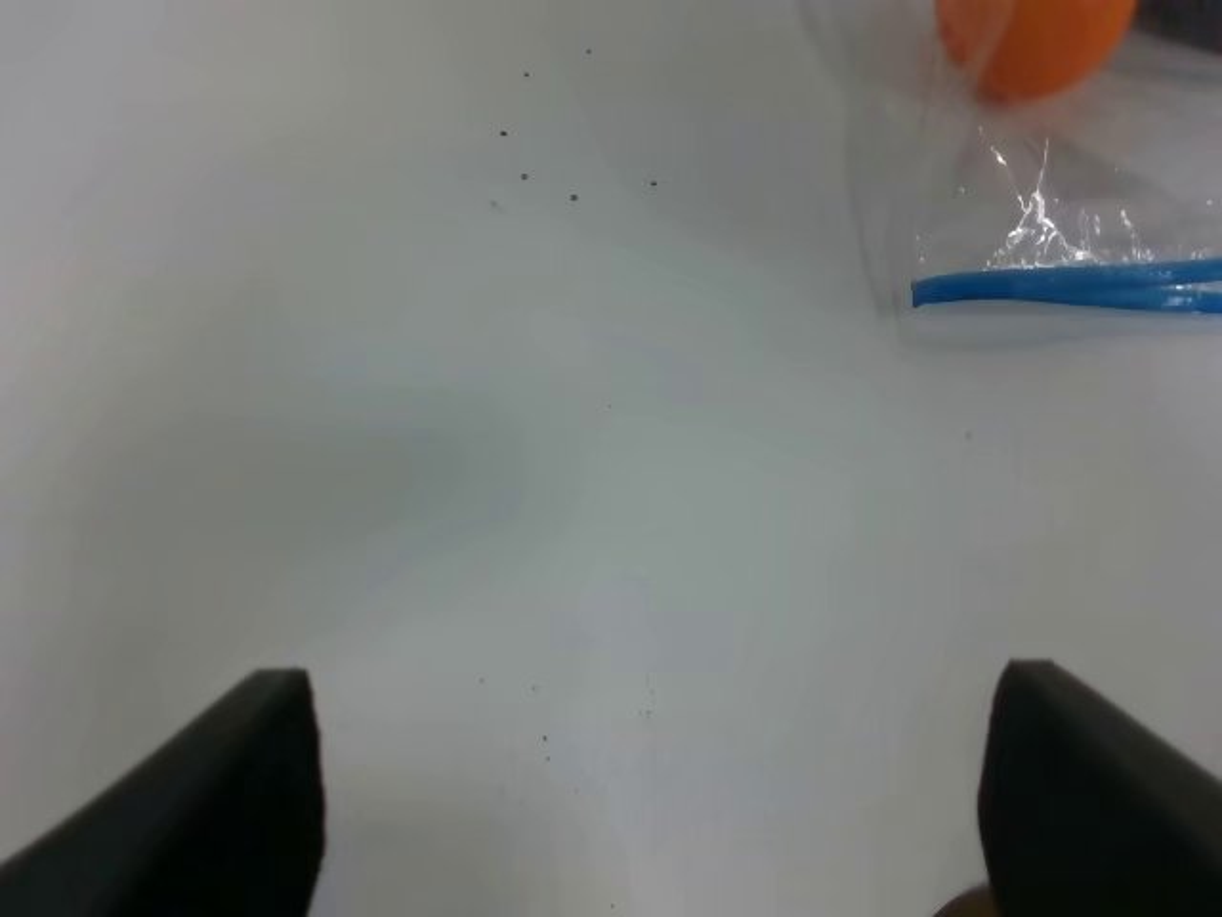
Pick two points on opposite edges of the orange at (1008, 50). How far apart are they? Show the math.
True size ≈ 7.0 cm
Edge pixels: (948, 50), (1112, 50)
Size in the image = 1112 - 948 = 164 px
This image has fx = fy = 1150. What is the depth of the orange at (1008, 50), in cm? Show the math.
Depth = focal length · true size / size in the image = 1150 · 7.0 / 164 = 49.1 cm
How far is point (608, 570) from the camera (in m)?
0.381
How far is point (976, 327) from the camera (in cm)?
44.4
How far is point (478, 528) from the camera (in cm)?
38.8
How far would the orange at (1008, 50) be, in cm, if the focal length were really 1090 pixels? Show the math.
Depth = focal length · true size / size in the image = 1090 · 7.0 / 164 = 46.5 cm
